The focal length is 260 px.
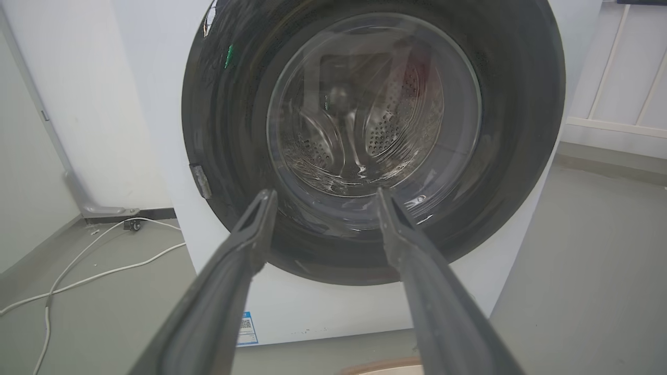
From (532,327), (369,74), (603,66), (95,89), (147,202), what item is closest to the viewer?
(369,74)

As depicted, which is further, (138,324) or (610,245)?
(610,245)

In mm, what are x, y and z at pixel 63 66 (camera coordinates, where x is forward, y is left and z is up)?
(777, 857, 367)

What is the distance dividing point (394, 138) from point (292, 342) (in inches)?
20.16

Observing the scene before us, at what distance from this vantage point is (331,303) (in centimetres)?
51.8

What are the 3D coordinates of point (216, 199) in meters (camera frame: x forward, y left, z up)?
(0.351, 0.157, -0.026)

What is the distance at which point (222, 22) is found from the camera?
26.7 centimetres

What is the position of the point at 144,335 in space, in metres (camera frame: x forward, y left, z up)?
(0.618, 0.463, -0.386)

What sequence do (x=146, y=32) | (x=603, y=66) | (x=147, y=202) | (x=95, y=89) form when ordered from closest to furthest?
(x=146, y=32) < (x=95, y=89) < (x=147, y=202) < (x=603, y=66)

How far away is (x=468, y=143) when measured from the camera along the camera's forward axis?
39.1 cm

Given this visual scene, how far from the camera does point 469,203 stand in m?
0.401

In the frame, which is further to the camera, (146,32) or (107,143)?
(107,143)

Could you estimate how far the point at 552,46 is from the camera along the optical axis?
29.0 cm

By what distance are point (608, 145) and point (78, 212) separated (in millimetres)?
2588

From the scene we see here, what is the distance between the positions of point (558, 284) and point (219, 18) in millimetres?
997

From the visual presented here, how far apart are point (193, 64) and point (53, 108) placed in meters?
0.977

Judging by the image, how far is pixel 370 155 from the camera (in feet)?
1.482

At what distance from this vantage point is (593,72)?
1.310 meters

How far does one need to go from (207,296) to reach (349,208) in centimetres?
39.8

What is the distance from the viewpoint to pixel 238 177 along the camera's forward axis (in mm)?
353

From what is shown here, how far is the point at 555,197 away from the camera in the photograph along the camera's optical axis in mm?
1103

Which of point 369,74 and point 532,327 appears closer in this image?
point 369,74

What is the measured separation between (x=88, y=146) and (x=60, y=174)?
0.157 m
